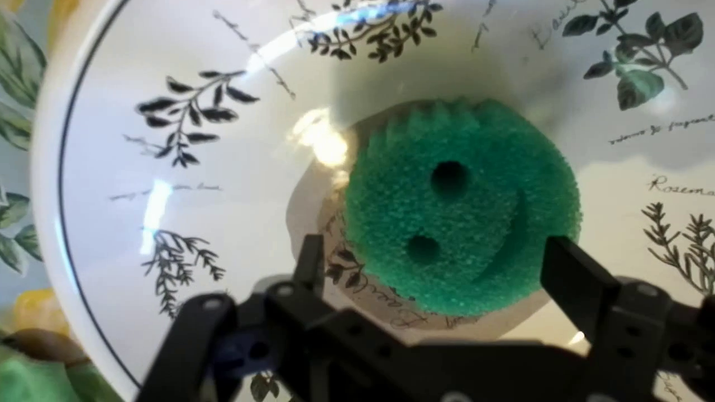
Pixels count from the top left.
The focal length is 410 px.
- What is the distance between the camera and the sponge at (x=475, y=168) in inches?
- 6.3 in or so.
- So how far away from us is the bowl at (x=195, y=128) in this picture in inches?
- It's roughly 7.7 in from the lens.
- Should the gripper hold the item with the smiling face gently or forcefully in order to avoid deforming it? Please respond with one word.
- Gently
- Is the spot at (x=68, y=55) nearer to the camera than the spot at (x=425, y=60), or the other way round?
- It's the spot at (x=68, y=55).
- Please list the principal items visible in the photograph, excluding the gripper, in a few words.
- Green scrubbing sponge, herb-patterned dish, floral-patterned surface
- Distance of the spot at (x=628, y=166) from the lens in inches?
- That's 7.2 in.
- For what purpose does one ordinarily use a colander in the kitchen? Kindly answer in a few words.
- Draining water from food
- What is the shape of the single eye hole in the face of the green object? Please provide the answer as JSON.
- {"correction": "The face has two eye holes, not one.", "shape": "round"}
